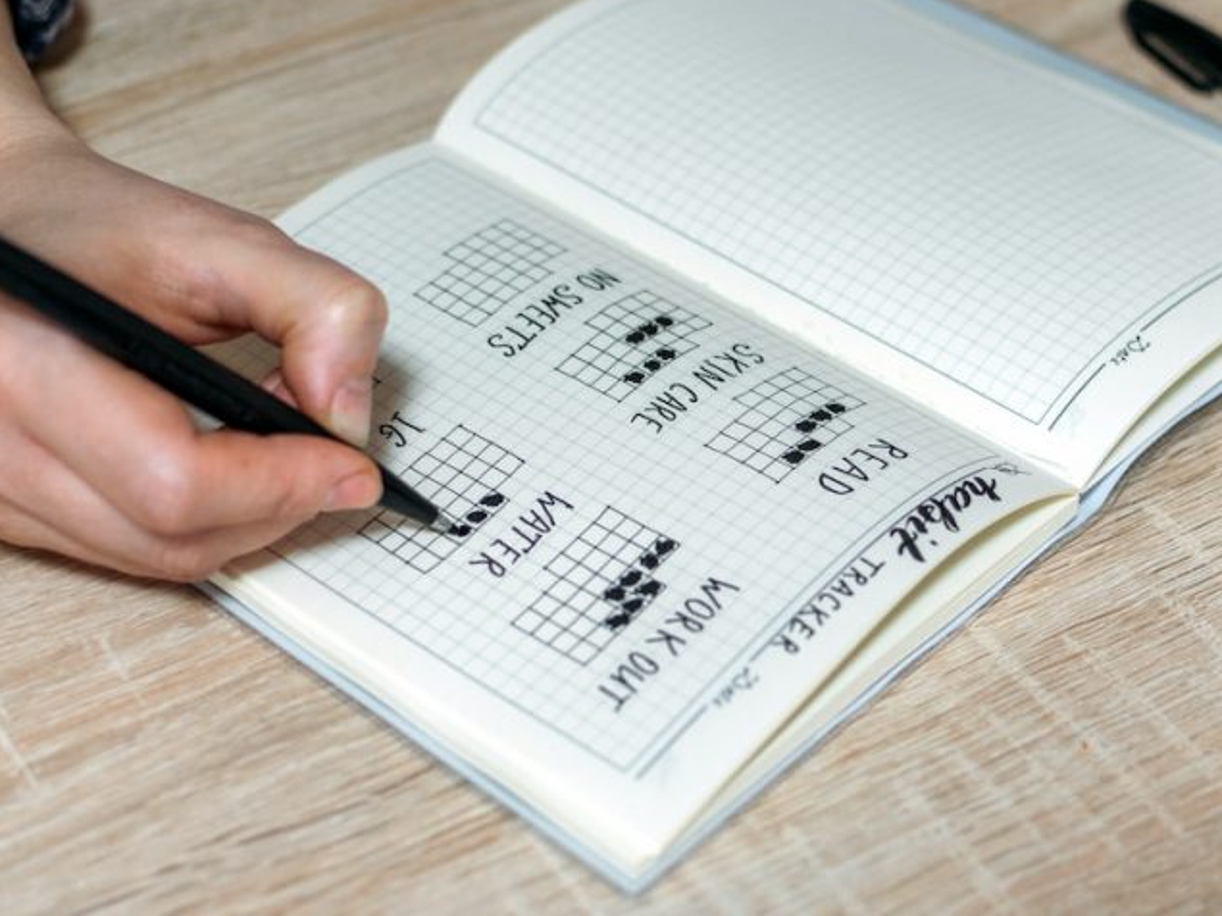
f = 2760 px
Operator: What's the additional depth of the black pen cap located at (x=1199, y=52) compared with the black pen located at (x=158, y=356)?
Robot: By about 214 millimetres.
Operator: Give the depth of the open notebook located at (x=763, y=370) relative to the camera.
Robot: Somewhere near 651 millimetres.
Operator: What depth does the camera see the spot at (x=447, y=385) at?
Robot: 647 millimetres or so.
Operator: Depth of the spot at (x=811, y=430) from the viewer?
Robot: I'd estimate 634 millimetres.
Operator: In terms of depth, which comes first from the camera: the spot at (x=326, y=72) or the spot at (x=543, y=483)?
Robot: The spot at (x=543, y=483).
